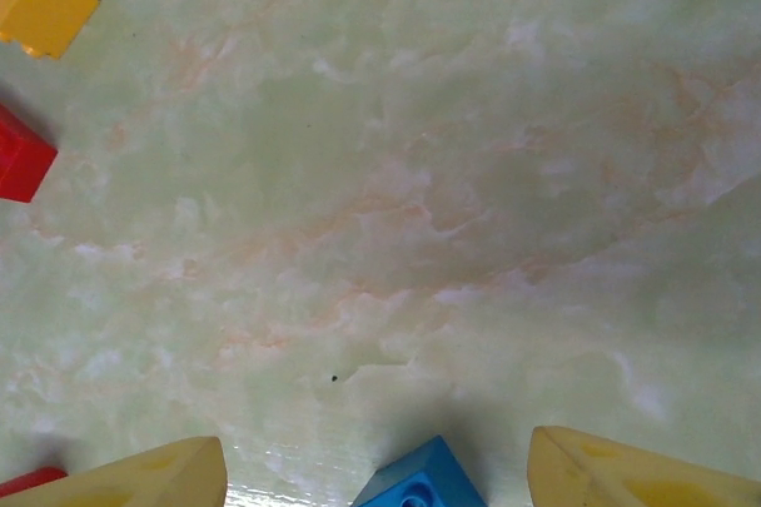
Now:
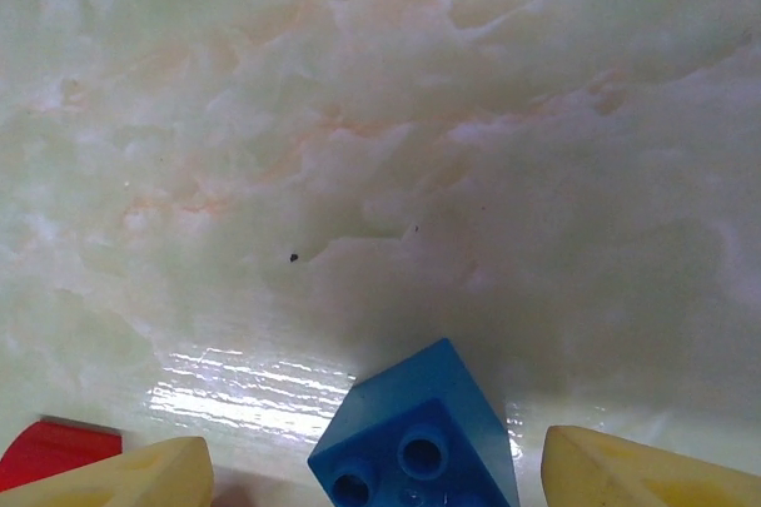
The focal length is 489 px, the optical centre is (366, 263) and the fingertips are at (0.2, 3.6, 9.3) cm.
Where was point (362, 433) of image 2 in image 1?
[378, 496]
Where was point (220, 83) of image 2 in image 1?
[286, 263]
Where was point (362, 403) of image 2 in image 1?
[379, 479]
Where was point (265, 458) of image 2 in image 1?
out of view
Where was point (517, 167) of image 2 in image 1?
[479, 318]
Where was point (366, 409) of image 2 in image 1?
[381, 482]
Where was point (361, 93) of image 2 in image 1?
[377, 270]
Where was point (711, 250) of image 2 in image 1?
[613, 373]
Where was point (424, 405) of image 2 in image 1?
[419, 476]
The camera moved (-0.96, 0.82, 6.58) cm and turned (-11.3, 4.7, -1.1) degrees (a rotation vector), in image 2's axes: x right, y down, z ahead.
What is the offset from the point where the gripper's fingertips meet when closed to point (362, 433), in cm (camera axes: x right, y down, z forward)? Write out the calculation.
Match in image 1: (378, 496)
Lens distortion: small
With the camera's turn undone = (378, 496) rotated by (11.3, -4.7, 1.1) degrees = (335, 387)
Disparity in y = 387 - 433 = -46 px
Pixels from centre = 387 - 263 = 124 px
Depth = (focal length × move down - pixels from centre × move ahead) / disparity = (489 × 0.82 - 124 × 6.58) / (-46) = (400.98 - 815.92) / (-46) = -414.94 / (-46) = 9.0 cm
Right of the camera = (x - centre x) × depth / focal length = (362 - 366) × 9.0 / 489 = -0.1 cm
Down from the camera = (y - centre y) × depth / focal length = (433 - 263) × 9.0 / 489 = 3.1 cm
From the fingertips = (right, down, depth) - fingertips = (-0.1, 3.1, 9.0) - (0.2, 3.6, 9.3) = (-0.3, -0.5, -0.3) cm
Would the fingertips close on that exact spot? yes
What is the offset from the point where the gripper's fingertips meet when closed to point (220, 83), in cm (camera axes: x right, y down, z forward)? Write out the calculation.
Match in image 1: (286, 263)
Lens distortion: small
With the camera's turn undone = (286, 263) rotated by (11.3, -4.7, 1.1) degrees = (243, 162)
Disparity in y = 162 - 83 = 79 px
Pixels from centre = 162 - 263 = -101 px
Depth = (focal length × move down - pixels from centre × move ahead) / disparity = (489 × 0.82 - (-101) × 6.58) / 79 = (400.98 - (-664.58)) / 79 = 1065.56 / 79 = 13.5 cm
Right of the camera = (x - centre x) × depth / focal length = (220 - 366) × 13.5 / 489 = -4.0 cm
Down from the camera = (y - centre y) × depth / focal length = (83 - 263) × 13.5 / 489 = -5.0 cm
From the fingertips = (right, down, depth) - fingertips = (-4.0, -5.0, 13.5) - (0.2, 3.6, 9.3) = (-4.2, -8.6, 4.2) cm
Would the fingertips close on that exact spot? no
